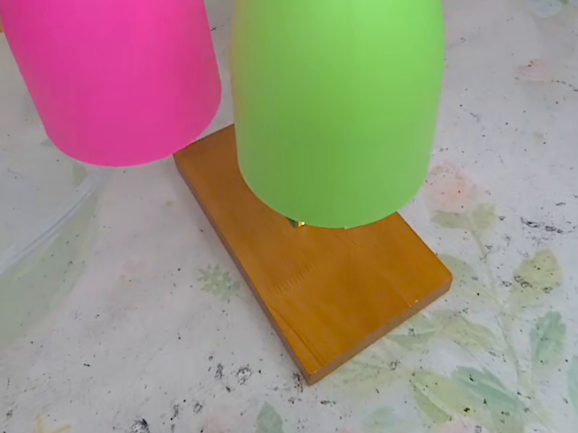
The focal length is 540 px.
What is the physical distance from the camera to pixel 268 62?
0.556 feet

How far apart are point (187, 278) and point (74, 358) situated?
0.088 meters

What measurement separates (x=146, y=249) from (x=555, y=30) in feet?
1.523

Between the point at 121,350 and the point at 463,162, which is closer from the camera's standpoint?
the point at 121,350

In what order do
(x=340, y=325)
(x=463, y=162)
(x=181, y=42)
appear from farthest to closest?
(x=463, y=162) → (x=340, y=325) → (x=181, y=42)

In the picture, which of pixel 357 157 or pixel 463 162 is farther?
pixel 463 162

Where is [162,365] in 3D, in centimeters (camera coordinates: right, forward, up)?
(-8.3, 37.5, -9.1)

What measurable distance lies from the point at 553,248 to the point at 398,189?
0.265 m

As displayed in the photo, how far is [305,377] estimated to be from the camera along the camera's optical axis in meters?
0.361

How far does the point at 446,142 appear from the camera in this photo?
474 mm

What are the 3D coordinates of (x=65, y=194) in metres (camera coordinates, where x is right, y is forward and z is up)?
(-0.185, 0.464, 0.019)

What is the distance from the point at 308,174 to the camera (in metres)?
0.189

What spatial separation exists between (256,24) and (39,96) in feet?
0.355

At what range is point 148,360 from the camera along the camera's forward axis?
377 millimetres

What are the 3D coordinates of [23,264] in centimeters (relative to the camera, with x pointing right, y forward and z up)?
(-19.9, 42.6, -3.2)

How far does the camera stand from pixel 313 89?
165 mm

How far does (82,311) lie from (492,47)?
446 mm

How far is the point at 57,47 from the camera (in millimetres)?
200

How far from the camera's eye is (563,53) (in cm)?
53.4

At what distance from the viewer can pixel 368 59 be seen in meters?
0.158

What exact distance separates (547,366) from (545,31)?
354 mm

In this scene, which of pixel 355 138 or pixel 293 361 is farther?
pixel 293 361

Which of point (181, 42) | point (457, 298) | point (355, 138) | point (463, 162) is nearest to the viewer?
point (355, 138)
